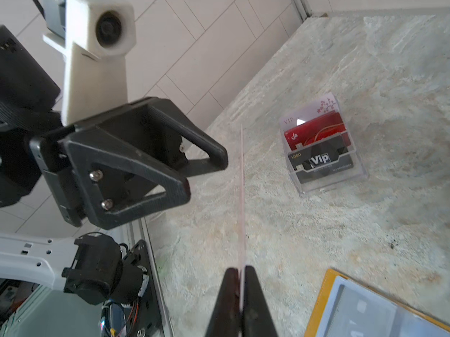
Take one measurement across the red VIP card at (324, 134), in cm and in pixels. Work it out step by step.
True size ≈ 9.0 cm
Opposite edges: (289, 146), (345, 127)
Size in the image = √((345 − 289)² + (146 − 127)²) = 59 px
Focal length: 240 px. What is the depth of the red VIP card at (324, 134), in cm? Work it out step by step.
Distance from the camera = focal length × true size ÷ size in the image = 240 × 9.0 ÷ 59 = 36.6 cm
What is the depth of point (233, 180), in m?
0.517
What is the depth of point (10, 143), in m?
0.210
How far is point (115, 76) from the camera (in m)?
0.177
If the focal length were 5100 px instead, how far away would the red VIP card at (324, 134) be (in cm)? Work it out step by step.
Distance from the camera = focal length × true size ÷ size in the image = 5100 × 9.0 ÷ 59 = 778.0 cm
